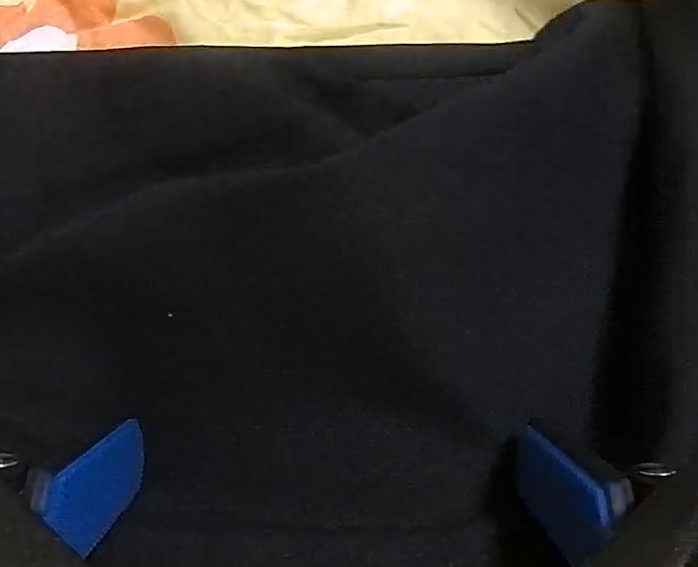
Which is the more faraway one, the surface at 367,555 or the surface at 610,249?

the surface at 610,249

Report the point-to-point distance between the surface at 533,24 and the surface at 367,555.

Roughly 0.215 metres.

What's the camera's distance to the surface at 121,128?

It's roughly 0.176 metres from the lens.

